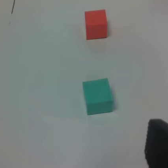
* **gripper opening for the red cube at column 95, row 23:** 4 centimeters
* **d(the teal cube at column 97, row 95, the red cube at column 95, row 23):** 16 centimeters
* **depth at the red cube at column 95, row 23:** 45 centimeters
